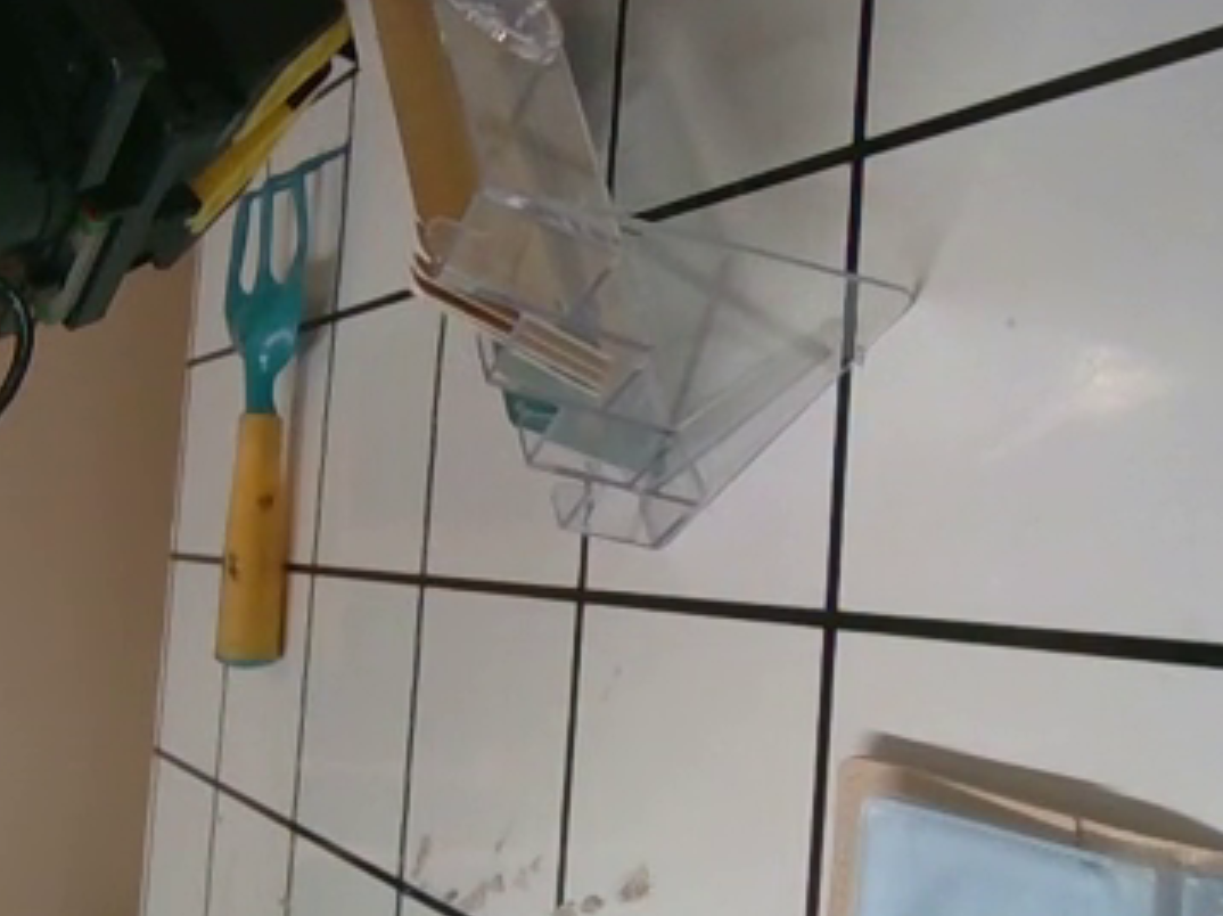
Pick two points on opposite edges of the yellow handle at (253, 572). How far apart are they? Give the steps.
Physical span ≈ 10.0 cm
Edge pixels: (250, 665), (259, 416)
Apparent span = √((259 − 250)² + (665 − 416)²) = 249 px
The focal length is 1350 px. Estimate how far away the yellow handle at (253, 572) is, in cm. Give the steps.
Distance = focal length × physical span ÷ apparent span = 1350 × 10.0 ÷ 249 = 54.2 cm
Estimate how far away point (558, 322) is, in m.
0.26
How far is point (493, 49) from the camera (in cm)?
27.2
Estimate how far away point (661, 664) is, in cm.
33.2
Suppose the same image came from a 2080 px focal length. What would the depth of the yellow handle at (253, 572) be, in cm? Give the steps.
Distance = focal length × physical span ÷ apparent span = 2080 × 10.0 ÷ 249 = 83.5 cm
